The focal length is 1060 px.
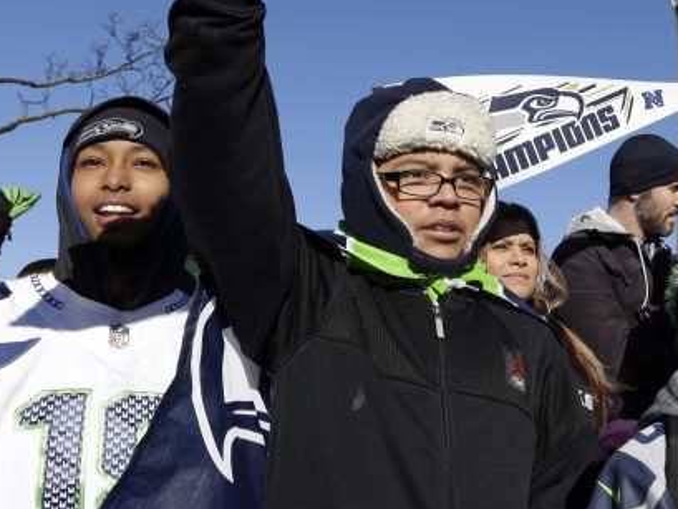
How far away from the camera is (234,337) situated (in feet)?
8.15

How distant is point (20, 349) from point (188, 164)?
1022mm

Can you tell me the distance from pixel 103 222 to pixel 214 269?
905mm

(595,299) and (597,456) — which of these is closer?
(597,456)

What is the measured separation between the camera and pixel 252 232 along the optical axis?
2.24 metres

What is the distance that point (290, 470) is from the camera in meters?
2.32

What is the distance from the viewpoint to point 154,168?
121 inches

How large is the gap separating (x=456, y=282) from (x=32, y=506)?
118cm

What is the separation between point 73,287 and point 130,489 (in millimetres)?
758

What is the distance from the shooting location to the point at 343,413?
2.34 metres

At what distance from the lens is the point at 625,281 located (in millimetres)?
5080

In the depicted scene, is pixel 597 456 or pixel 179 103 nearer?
pixel 179 103

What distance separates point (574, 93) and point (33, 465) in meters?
4.67

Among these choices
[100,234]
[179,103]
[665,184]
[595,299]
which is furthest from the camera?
[665,184]

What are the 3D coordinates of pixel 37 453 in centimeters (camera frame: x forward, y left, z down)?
(278, 74, 50)

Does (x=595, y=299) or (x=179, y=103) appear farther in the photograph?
(x=595, y=299)

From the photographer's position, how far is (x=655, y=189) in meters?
5.86

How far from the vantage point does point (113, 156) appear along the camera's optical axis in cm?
308

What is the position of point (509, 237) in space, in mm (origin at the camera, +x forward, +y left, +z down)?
(5422, -888, -85)

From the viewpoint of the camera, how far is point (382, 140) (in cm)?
261

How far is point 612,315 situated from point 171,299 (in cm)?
252

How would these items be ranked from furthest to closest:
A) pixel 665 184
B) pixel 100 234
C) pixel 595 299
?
pixel 665 184
pixel 595 299
pixel 100 234

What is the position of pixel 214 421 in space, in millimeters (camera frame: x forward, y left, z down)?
(2552, 283, 391)
